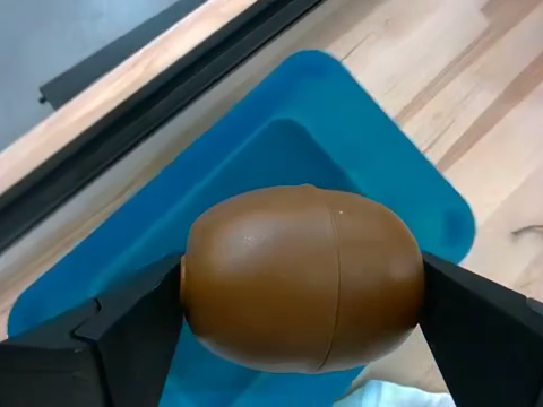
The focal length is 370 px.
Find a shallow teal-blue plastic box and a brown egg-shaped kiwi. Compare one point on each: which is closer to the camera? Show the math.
Shallow teal-blue plastic box: at (362, 147), depth ~ 20.4 cm
Brown egg-shaped kiwi: at (302, 277), depth ~ 8.1 cm
Depths: 8.1 < 20.4
Closer: brown egg-shaped kiwi
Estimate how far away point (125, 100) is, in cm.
20.2
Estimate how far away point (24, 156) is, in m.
0.208
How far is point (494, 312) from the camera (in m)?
0.072
